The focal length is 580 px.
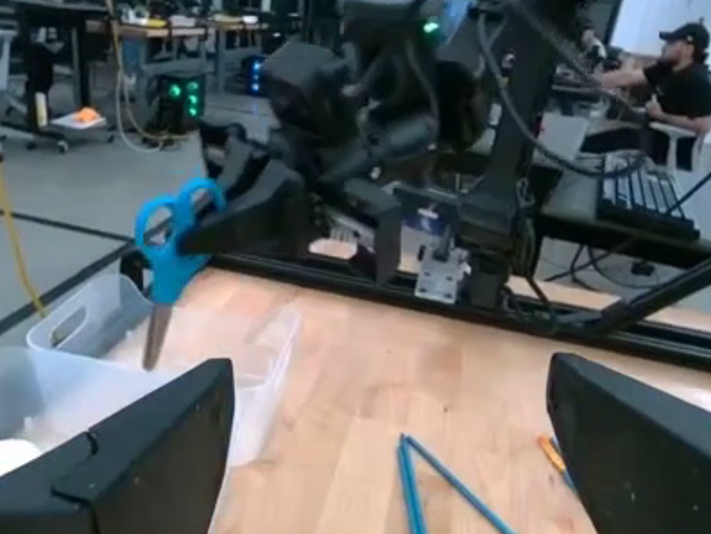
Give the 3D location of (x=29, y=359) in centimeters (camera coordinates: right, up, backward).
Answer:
(-23.9, -6.8, -41.4)

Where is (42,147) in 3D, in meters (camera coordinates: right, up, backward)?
(-2.236, 0.849, -4.035)

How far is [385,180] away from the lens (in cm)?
39.8

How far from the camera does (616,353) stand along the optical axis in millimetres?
699

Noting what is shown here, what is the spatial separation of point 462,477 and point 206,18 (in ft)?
16.17

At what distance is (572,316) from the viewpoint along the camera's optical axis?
0.73 metres

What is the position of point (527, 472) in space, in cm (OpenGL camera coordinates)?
(14.4, -17.3, -49.2)

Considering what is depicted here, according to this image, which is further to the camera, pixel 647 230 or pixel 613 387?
pixel 647 230

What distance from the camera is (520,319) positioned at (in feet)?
2.34

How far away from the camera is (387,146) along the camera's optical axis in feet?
1.27

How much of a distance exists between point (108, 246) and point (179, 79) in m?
2.39

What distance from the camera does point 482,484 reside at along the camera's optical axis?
0.47m

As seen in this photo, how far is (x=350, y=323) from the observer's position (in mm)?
681

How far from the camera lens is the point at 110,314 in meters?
0.55

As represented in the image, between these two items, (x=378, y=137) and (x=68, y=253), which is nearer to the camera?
(x=378, y=137)

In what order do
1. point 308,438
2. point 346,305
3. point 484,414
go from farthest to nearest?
1. point 346,305
2. point 484,414
3. point 308,438

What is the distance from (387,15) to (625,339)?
0.52m

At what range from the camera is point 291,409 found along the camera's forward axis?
1.722 feet

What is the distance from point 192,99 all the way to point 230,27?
0.71m

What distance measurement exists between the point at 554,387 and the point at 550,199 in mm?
1018

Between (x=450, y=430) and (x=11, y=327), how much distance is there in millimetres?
1998

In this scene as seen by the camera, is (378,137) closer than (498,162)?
Yes

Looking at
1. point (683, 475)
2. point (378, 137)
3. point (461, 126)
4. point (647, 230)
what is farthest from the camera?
point (647, 230)
